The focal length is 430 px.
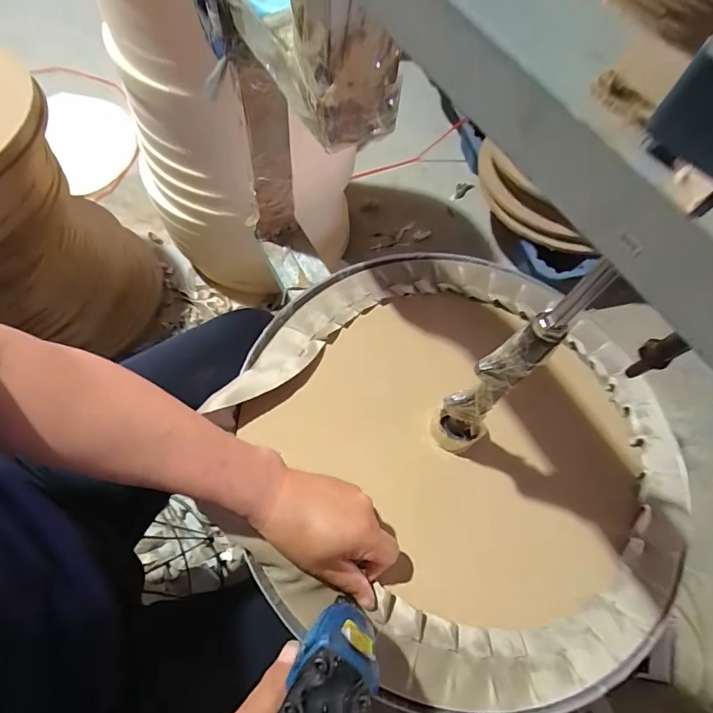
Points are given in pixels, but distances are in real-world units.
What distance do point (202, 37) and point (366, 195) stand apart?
0.89 metres

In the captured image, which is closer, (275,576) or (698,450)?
(275,576)

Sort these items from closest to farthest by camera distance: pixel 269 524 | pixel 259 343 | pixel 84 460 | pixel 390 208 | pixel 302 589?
pixel 84 460 → pixel 269 524 → pixel 302 589 → pixel 259 343 → pixel 390 208

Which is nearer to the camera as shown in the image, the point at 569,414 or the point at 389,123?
the point at 389,123

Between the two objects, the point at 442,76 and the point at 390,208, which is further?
the point at 390,208

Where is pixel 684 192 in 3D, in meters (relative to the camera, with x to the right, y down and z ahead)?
(0.109, -0.055, 0.151)

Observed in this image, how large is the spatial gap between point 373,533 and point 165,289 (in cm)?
105.7

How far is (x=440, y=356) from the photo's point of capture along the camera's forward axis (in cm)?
51.8

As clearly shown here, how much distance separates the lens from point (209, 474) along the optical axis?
0.33 meters

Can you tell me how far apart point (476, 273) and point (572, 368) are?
0.17m

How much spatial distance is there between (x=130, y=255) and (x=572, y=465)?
122.0 centimetres

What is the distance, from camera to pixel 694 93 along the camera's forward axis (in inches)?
5.53

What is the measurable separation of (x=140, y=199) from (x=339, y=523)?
4.627 feet

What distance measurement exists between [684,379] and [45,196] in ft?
5.32

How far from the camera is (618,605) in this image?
419mm

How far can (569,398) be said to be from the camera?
53.1 cm

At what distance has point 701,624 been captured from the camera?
37.04 inches

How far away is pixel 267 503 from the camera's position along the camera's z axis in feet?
1.14

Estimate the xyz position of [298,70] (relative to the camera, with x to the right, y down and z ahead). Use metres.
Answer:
(-0.051, -0.244, 0.367)

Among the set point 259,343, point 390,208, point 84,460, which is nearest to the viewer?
point 84,460

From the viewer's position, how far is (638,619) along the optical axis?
41.5 centimetres

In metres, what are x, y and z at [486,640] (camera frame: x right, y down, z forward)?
(0.114, 0.250, 0.384)

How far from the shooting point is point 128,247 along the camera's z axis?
48.20 inches
